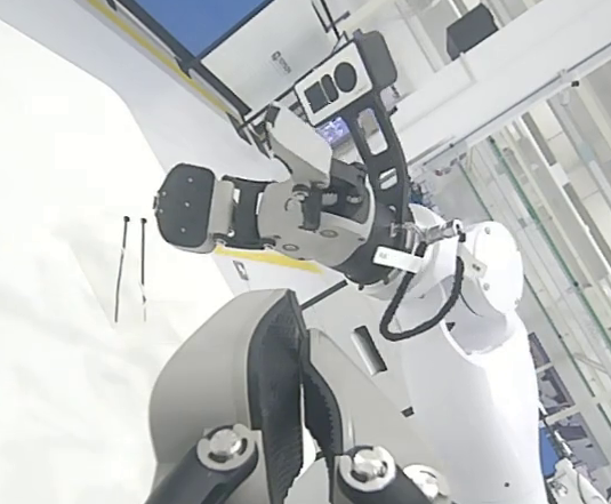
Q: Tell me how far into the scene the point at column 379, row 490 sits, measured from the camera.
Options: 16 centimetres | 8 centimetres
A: 8 centimetres
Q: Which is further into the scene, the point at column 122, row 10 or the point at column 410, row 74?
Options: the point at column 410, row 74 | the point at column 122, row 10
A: the point at column 410, row 74
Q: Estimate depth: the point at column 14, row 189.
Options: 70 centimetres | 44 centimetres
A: 44 centimetres
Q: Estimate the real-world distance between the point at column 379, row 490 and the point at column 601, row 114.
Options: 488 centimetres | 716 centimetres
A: 488 centimetres
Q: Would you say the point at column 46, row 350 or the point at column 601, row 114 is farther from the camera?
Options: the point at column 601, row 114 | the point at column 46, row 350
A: the point at column 601, row 114
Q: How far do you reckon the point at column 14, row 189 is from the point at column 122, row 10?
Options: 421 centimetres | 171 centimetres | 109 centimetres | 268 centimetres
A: 268 centimetres
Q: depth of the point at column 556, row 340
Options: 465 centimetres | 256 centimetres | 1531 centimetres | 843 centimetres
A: 465 centimetres
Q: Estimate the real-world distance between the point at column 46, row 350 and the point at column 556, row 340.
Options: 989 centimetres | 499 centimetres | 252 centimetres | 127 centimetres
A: 499 centimetres
